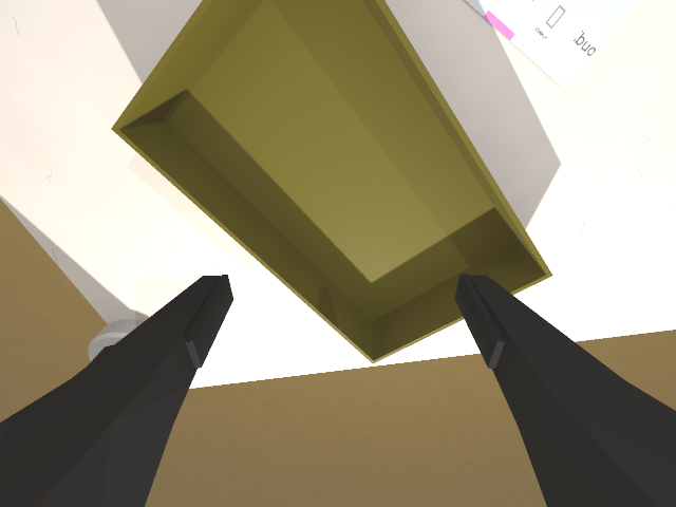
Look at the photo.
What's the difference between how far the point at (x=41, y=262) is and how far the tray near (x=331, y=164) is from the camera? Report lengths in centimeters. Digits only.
109.8
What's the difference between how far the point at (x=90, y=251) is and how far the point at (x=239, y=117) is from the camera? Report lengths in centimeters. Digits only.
6.4
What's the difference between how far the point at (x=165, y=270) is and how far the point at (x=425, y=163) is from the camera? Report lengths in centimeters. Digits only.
6.2
